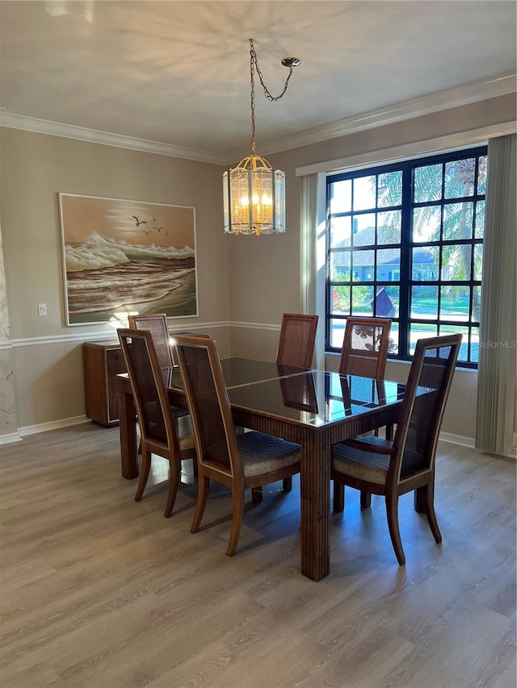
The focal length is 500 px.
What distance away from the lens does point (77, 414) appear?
4891 mm

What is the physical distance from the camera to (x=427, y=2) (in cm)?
253

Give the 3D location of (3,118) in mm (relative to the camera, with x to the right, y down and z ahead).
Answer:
(-2135, -1888, 4191)

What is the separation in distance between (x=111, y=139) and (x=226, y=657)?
4.52 metres

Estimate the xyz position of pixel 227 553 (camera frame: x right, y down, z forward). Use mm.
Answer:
(-157, 1063, 2533)

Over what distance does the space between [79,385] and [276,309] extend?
219 centimetres

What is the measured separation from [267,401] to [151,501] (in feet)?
3.66

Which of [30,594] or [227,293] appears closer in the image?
[30,594]

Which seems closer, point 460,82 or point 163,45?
point 163,45

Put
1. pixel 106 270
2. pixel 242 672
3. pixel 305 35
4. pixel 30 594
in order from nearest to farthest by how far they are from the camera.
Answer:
pixel 242 672 → pixel 30 594 → pixel 305 35 → pixel 106 270

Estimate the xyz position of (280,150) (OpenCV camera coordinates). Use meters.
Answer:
(0.23, -2.01, 5.20)

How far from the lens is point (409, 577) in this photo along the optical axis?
2334mm

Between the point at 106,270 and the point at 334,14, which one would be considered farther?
the point at 106,270

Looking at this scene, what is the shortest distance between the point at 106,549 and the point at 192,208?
12.9ft

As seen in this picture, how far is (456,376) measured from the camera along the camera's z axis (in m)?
4.13

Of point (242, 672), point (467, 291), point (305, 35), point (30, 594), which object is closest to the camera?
point (242, 672)

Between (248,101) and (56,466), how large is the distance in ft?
10.4

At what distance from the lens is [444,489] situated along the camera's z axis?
327 cm

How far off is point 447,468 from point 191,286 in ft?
10.9

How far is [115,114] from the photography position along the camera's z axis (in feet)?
13.8

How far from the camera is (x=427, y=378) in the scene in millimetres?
2314

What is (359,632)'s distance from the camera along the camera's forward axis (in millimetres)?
1978

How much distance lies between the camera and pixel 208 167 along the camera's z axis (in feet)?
18.7
